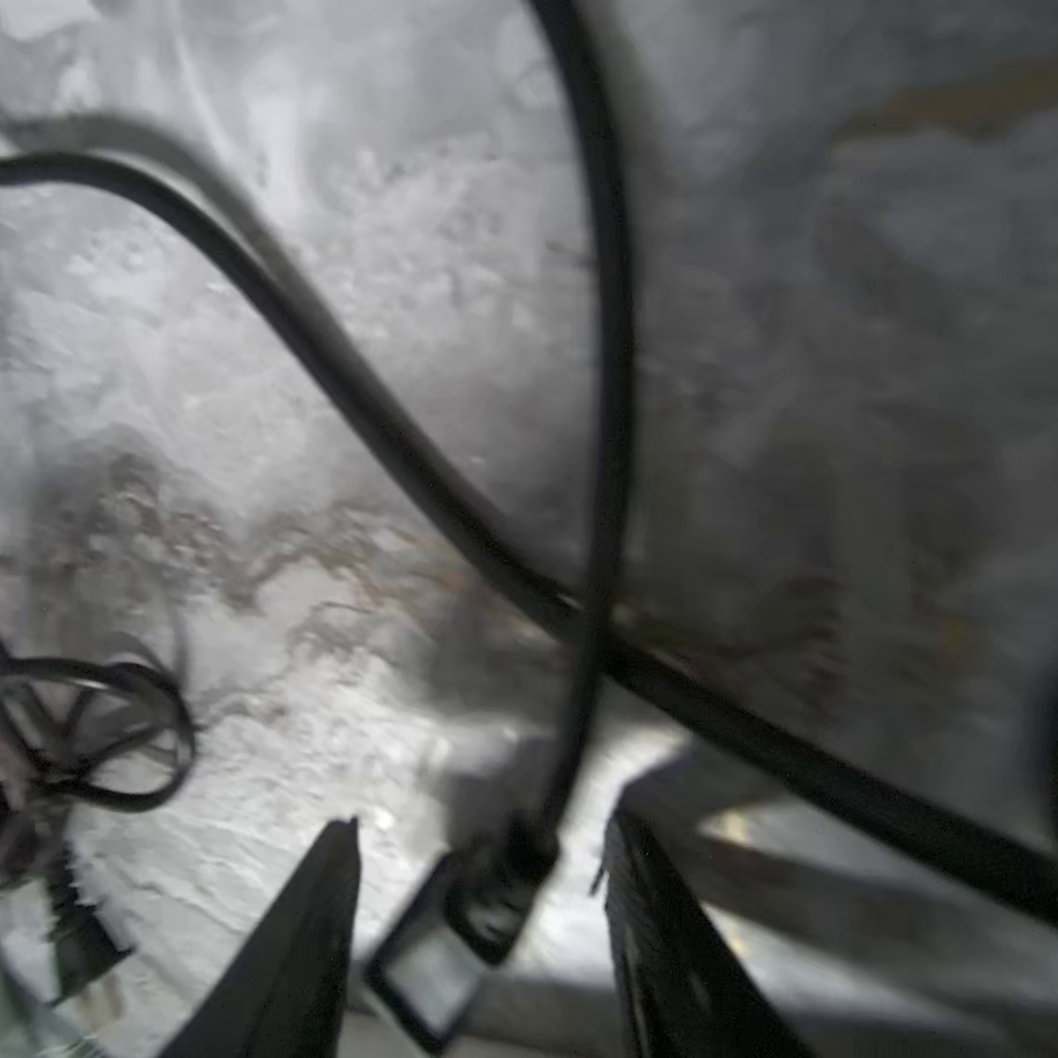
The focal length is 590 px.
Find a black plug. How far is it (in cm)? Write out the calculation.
Location: (446, 945)
Endpoints: (415, 895), (507, 956)
Span in the image = √((507 − 415)² + (956 − 895)²) = 110 px
Physical span ≈ 1.7 cm
Distance from the camera = focal length × physical span / span in the image = 590 × 1.7 / 110 = 9.1 cm
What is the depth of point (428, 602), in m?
0.103
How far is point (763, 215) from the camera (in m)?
0.064
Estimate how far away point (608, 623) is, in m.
0.083
